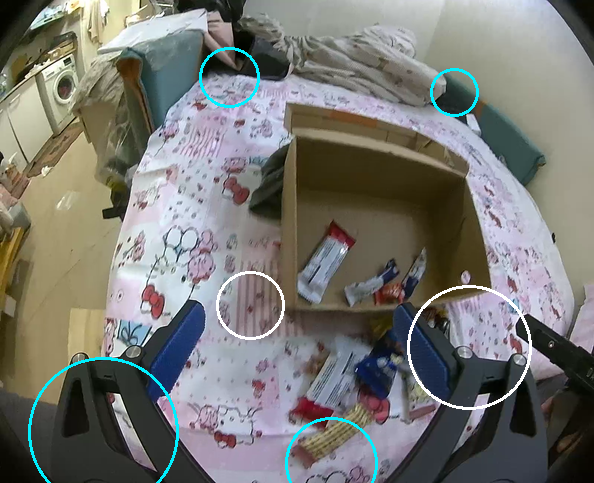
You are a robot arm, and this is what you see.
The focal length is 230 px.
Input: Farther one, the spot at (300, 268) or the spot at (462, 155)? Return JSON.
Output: {"value": "spot at (462, 155)"}
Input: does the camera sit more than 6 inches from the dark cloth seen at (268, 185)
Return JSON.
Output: {"value": true}
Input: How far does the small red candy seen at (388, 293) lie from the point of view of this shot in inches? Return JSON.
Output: {"value_in": 11.3}
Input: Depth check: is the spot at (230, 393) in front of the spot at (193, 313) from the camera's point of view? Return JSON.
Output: {"value": false}
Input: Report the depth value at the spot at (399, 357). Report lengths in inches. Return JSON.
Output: {"value_in": 8.0}
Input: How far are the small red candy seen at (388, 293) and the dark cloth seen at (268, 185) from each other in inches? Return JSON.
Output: {"value_in": 9.0}
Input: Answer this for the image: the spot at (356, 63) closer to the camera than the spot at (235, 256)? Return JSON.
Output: {"value": false}
